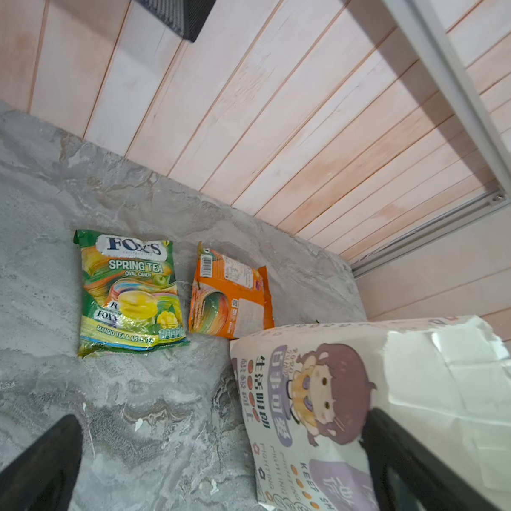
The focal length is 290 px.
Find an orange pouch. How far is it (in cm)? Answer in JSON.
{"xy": [231, 297], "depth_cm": 43.4}
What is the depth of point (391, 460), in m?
0.08
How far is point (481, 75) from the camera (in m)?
0.42
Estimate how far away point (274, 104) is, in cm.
42.6
